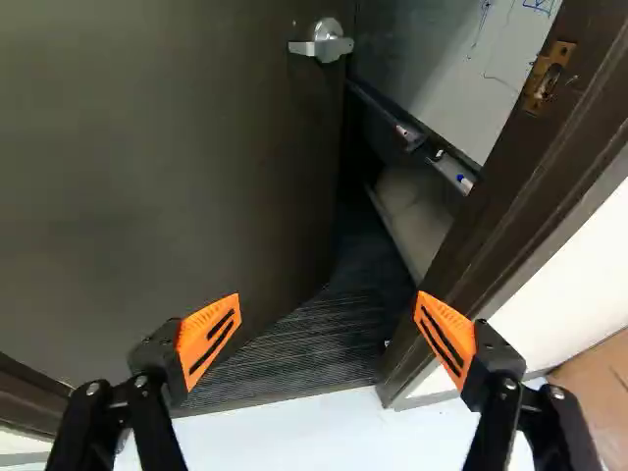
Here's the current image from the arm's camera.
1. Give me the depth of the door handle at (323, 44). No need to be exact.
48 centimeters
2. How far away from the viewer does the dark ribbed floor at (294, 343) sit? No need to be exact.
105 centimeters
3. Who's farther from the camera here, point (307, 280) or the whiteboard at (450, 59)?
point (307, 280)
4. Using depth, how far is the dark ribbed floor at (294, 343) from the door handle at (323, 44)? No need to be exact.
104 centimeters
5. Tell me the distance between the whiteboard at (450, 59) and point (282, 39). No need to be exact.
66 centimeters
